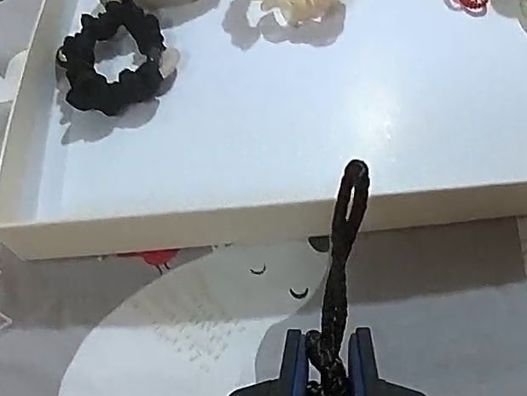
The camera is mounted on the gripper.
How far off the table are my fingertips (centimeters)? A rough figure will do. 7 cm
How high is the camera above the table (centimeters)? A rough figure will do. 20 cm
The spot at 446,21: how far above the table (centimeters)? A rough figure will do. 0 cm
